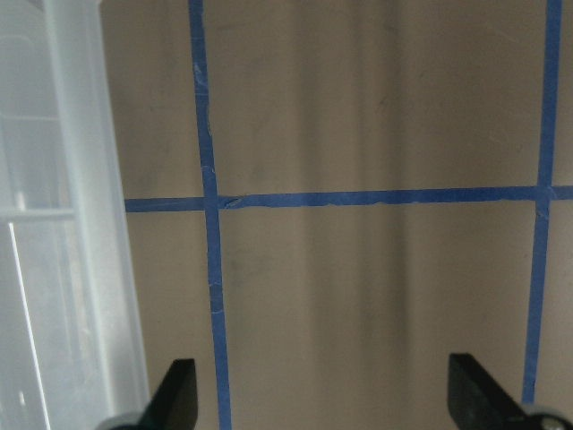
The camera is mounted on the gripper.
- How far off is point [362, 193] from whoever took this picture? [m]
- 0.300 meters
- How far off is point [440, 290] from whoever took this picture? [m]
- 0.310 meters
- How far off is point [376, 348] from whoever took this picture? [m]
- 0.320 meters
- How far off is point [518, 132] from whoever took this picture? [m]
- 0.288 meters
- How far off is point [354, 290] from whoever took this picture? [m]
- 0.313 meters
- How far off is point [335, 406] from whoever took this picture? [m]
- 0.330 meters
